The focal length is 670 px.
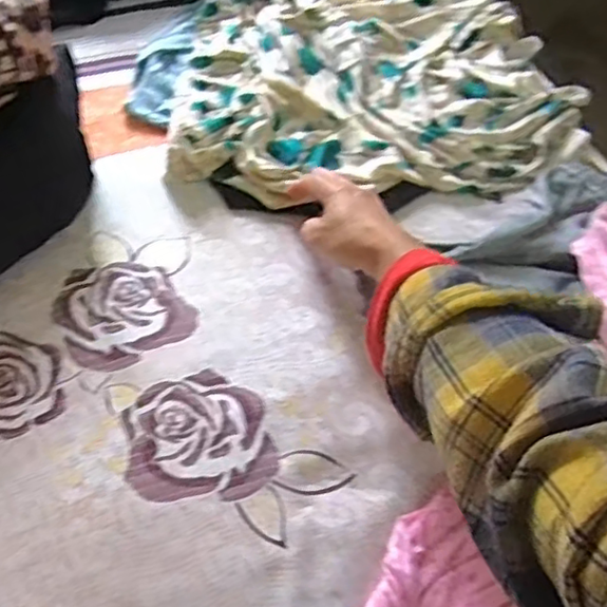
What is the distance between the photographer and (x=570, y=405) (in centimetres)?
31.0

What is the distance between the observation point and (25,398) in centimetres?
49.0

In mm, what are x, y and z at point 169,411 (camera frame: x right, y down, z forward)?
(-103, 82, 495)

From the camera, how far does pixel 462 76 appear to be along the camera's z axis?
826 millimetres

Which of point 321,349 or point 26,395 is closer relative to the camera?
point 26,395

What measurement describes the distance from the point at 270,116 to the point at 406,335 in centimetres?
36.3

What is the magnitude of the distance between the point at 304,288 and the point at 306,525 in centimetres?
21.7

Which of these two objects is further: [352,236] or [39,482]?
[352,236]

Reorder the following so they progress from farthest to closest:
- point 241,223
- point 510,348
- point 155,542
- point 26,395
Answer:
point 241,223 > point 26,395 > point 155,542 > point 510,348

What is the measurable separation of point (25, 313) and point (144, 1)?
529mm

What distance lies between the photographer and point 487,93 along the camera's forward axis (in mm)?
815

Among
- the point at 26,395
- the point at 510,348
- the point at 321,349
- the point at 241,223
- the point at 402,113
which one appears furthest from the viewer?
the point at 402,113

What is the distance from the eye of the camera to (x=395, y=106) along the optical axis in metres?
0.764

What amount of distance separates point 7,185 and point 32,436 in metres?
0.237

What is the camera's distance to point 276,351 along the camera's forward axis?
548 mm

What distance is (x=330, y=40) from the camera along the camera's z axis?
787mm

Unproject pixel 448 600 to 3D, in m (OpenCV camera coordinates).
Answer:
(0.098, 0.204, 0.457)

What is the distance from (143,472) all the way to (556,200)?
502mm

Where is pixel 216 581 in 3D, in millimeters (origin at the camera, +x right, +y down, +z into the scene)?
(-57, 184, 425)

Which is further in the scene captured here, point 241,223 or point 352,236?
point 241,223

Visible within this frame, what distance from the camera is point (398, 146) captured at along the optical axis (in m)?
0.719

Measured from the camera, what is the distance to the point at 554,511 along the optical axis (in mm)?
286

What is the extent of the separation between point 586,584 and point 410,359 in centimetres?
18.3
